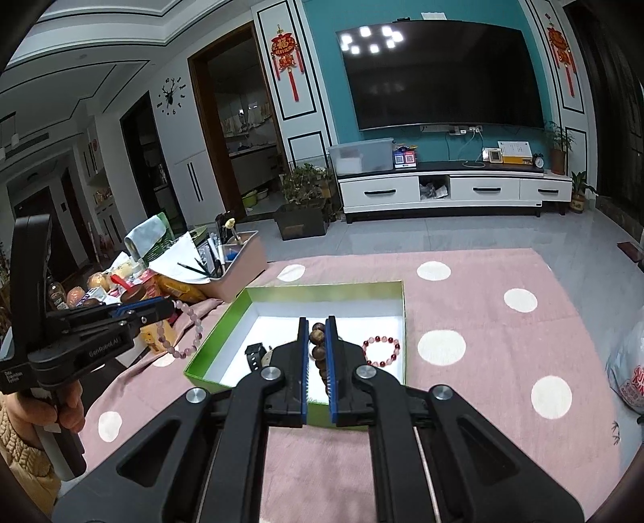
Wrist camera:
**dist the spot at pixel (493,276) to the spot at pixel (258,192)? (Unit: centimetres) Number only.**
359.6

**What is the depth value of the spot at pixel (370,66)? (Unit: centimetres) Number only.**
148.9

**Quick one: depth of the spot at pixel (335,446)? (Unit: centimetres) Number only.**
22.7

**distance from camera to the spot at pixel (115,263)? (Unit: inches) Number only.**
23.1

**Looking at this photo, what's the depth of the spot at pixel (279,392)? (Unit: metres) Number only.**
0.070

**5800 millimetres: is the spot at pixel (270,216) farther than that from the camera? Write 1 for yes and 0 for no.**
0

